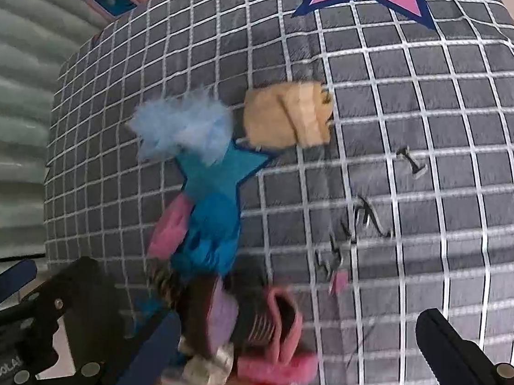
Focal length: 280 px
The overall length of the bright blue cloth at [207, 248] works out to 75 mm.
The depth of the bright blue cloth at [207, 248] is 234 mm.
